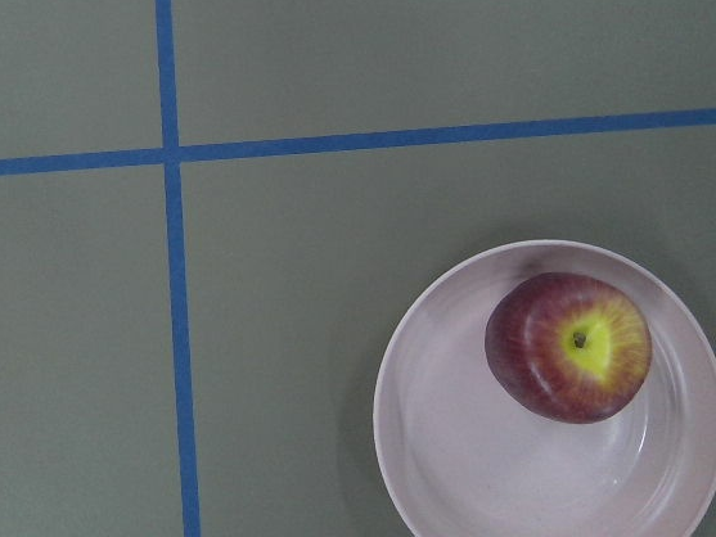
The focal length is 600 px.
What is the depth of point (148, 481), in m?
0.364
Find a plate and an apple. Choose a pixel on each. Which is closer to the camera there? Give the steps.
Plate: at (474, 466), depth ≈ 35.5 cm
Apple: at (568, 347), depth ≈ 29.7 cm
Depths: 29.7 < 35.5
Closer to the camera: apple
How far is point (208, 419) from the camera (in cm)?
36.6
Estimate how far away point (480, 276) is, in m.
0.353
